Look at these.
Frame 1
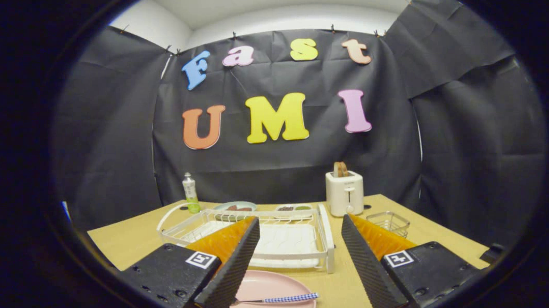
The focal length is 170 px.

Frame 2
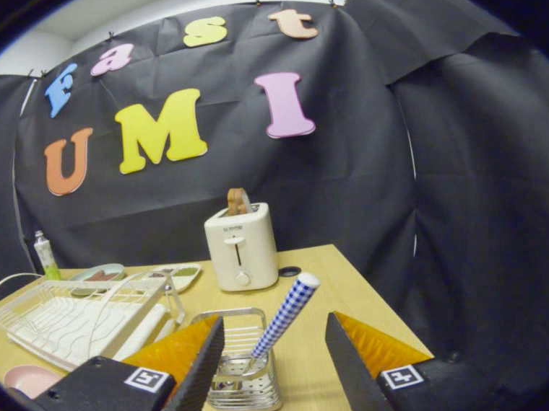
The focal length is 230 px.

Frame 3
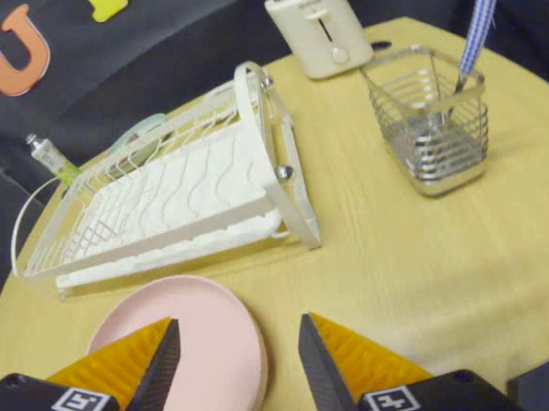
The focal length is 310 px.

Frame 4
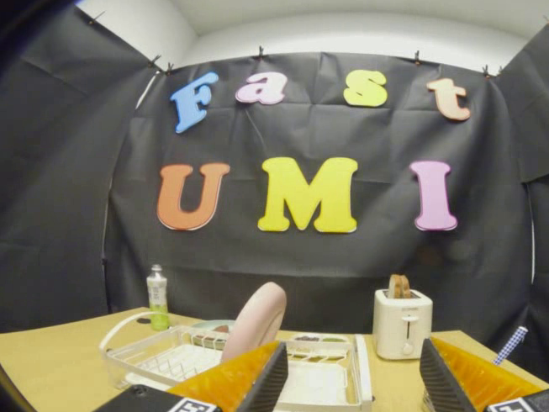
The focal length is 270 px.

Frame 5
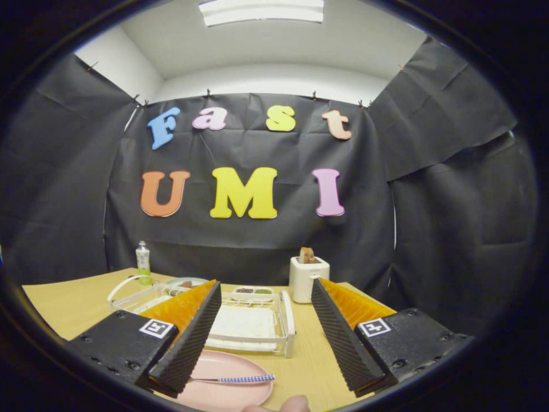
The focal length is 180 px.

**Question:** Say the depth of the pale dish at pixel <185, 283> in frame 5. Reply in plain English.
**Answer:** Looking through the camera, the pale dish at pixel <185, 283> in frame 5 is about 25.7 inches away.

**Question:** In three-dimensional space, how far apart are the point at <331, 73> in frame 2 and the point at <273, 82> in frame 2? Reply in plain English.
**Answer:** The straight-line distance between the point at <331, 73> in frame 2 and the point at <273, 82> in frame 2 is 9.1 inches.

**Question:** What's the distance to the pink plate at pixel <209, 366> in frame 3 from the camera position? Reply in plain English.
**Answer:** The camera sees the pink plate at pixel <209, 366> in frame 3 at a depth of 7.9 inches.

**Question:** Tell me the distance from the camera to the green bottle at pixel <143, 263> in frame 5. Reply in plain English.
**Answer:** Measured from the camera, the green bottle at pixel <143, 263> in frame 5 is 21.9 inches away.

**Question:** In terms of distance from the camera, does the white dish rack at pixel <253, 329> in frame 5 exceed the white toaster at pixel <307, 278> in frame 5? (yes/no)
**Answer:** no

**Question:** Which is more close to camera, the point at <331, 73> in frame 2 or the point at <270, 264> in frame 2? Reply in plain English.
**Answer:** Depth-wise, of the point at <331, 73> in frame 2 and the point at <270, 264> in frame 2, the nearer is the point at <270, 264> in frame 2.

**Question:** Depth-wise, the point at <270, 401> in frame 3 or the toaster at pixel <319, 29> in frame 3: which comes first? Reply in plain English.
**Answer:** Of the point at <270, 401> in frame 3 and the toaster at pixel <319, 29> in frame 3, the lower depth value goes to the point at <270, 401> in frame 3.

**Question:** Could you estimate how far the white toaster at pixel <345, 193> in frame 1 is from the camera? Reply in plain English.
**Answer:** The camera is separated from the white toaster at pixel <345, 193> in frame 1 by 20.2 inches.

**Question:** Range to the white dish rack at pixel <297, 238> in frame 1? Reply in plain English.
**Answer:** Looking through the camera, the white dish rack at pixel <297, 238> in frame 1 is about 15.7 inches away.

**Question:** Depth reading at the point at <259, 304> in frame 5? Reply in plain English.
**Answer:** The camera sees the point at <259, 304> in frame 5 at a depth of 20.6 inches.

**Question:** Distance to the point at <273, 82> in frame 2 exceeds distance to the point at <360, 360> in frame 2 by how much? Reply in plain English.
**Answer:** Relative to the point at <360, 360> in frame 2, the point at <273, 82> in frame 2 is further back by 25.9 inches.

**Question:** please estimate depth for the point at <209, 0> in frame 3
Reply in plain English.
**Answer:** The picture puts the point at <209, 0> in frame 3 at a depth of 22.5 inches.

